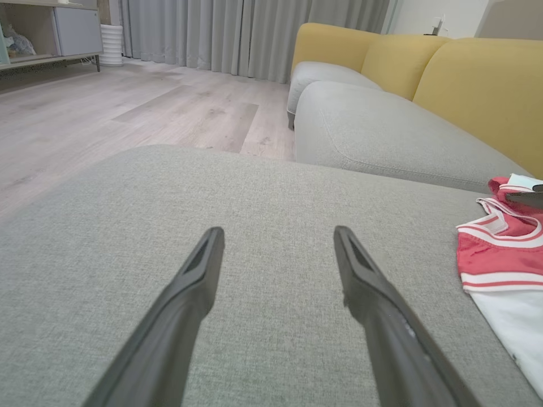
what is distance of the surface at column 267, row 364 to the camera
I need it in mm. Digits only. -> 155
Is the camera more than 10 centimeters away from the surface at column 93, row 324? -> Yes.
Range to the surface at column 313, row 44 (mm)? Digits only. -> 2636
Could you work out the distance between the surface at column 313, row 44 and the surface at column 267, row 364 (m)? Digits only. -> 2.976
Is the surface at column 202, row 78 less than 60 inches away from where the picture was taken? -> No.
